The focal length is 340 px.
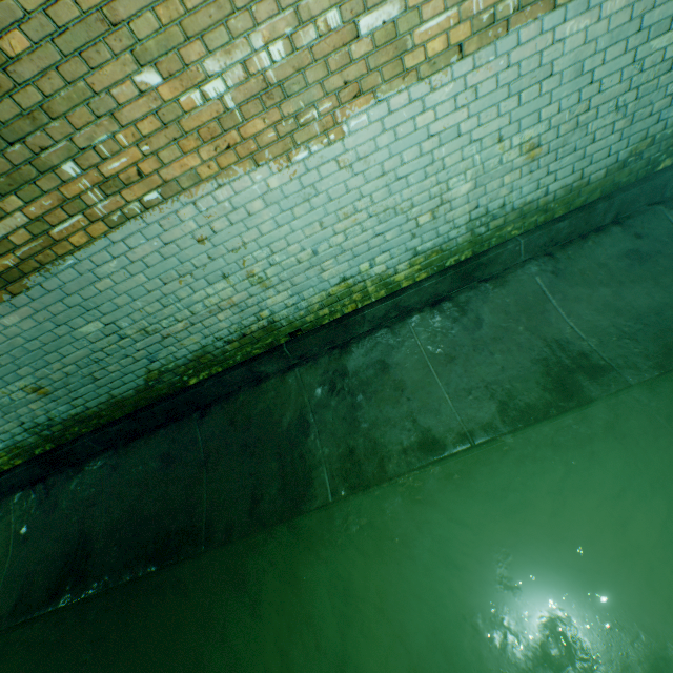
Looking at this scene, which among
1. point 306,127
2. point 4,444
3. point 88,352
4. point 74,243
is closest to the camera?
point 306,127

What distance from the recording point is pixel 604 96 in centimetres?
258

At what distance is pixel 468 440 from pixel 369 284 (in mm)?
1634

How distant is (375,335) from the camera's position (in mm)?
3422

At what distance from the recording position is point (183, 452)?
141 inches

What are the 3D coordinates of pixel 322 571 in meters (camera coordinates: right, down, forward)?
(-0.11, 1.82, 2.60)

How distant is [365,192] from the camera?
8.85ft

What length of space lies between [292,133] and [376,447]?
2551 millimetres

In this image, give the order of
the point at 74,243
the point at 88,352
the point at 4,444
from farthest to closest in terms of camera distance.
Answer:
the point at 4,444 → the point at 88,352 → the point at 74,243

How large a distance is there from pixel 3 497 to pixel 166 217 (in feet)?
13.7

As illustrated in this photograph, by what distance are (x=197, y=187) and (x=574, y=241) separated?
3384mm

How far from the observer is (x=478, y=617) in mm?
2092

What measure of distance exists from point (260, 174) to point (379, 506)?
2.75 metres

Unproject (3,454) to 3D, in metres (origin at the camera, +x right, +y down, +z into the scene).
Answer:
(-3.75, 1.33, 3.79)

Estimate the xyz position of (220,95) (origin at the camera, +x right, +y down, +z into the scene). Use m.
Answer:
(-0.72, -1.50, 2.10)

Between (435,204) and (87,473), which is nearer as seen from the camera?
(435,204)

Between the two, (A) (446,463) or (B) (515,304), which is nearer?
(A) (446,463)

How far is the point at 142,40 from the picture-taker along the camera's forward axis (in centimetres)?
184

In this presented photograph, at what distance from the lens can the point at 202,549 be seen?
297 cm

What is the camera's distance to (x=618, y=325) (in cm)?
283

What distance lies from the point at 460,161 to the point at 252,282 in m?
1.99

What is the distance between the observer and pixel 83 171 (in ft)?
7.26

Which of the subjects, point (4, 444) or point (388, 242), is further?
point (4, 444)
